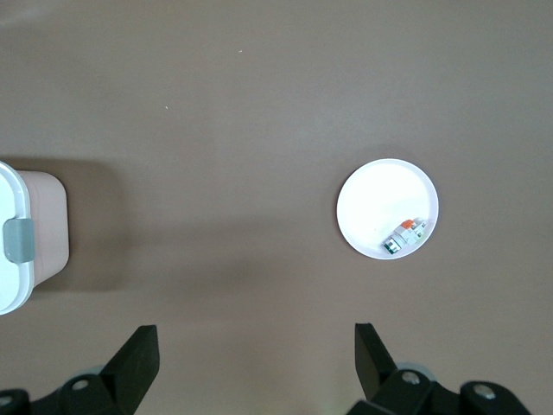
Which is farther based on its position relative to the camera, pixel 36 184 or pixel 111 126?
pixel 111 126

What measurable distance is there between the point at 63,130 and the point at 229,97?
315 mm

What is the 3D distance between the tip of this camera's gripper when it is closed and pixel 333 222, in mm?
480

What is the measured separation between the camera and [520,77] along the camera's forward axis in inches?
23.31

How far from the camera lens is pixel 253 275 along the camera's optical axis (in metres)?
0.64

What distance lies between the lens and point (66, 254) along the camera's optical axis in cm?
62.7

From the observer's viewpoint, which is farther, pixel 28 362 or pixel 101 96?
pixel 28 362

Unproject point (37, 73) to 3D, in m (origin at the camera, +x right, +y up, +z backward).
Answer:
(-0.439, 0.246, -0.604)

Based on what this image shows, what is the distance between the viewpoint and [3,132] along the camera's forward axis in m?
0.62

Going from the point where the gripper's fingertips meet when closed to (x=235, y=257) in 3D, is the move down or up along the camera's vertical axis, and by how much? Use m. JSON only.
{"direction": "down", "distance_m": 0.033}

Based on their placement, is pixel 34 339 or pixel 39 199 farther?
pixel 34 339

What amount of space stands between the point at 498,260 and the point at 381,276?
224 mm

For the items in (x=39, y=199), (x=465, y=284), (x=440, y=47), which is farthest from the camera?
(x=465, y=284)

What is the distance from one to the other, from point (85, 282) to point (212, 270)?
0.830 ft

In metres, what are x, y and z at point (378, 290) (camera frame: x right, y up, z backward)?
(0.194, -0.158, -0.643)

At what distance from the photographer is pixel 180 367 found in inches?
26.34

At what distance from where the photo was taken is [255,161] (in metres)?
0.62

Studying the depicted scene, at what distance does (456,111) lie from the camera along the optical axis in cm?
60.1

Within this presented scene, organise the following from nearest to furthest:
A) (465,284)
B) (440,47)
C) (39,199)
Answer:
(39,199)
(440,47)
(465,284)

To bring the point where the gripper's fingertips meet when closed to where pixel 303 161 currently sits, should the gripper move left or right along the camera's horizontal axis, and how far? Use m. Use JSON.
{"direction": "right", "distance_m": 0.057}

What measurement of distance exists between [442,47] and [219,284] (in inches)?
23.53

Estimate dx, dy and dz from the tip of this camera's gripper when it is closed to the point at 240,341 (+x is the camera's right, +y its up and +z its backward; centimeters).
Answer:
(-6.4, -20.4, -49.7)

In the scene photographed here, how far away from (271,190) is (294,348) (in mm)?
316

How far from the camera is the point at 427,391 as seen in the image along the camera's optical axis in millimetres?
98

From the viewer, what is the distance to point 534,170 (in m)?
0.61

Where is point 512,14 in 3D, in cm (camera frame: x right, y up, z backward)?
(40.9, 34.0, -57.9)

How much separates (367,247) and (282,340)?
248 mm
